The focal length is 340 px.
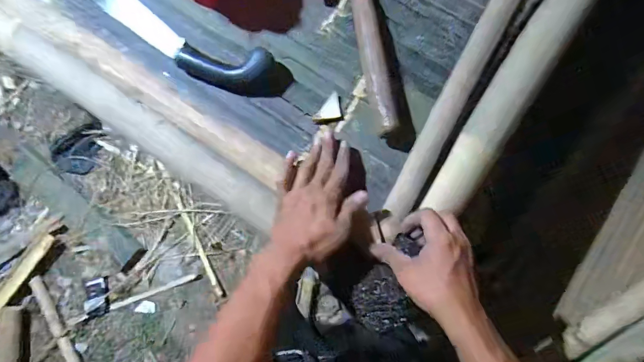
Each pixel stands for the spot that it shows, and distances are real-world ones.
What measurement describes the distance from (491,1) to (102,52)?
559 millimetres

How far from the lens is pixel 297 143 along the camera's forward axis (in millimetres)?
482

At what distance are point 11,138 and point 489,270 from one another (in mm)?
1762

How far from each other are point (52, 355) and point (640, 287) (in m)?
1.646

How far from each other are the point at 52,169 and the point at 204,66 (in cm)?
121.6

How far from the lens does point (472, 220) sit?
27.06 inches

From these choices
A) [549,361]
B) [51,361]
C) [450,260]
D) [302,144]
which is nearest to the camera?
[450,260]

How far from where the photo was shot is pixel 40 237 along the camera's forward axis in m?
1.282

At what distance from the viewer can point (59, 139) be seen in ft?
4.471

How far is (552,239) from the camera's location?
594 millimetres

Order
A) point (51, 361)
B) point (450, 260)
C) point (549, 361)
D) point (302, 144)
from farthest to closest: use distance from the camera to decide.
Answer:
point (51, 361)
point (549, 361)
point (302, 144)
point (450, 260)

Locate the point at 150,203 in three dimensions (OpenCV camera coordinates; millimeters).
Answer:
(-650, 86, 1309)

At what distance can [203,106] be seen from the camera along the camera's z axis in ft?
1.597

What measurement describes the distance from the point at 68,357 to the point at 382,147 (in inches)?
54.93

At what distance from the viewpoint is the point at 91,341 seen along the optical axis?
122.3 cm

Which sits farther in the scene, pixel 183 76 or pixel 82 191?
pixel 82 191

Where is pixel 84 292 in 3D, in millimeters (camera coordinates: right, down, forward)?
(-868, 409, 1261)

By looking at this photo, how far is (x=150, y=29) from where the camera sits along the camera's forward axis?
1.652ft

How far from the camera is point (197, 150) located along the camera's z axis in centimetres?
48.7

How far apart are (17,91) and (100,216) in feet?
2.157

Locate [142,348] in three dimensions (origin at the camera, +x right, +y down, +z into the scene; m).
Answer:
(-0.644, 0.598, 1.234)

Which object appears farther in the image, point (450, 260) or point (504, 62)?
point (504, 62)

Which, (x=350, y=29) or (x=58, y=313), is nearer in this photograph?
(x=350, y=29)
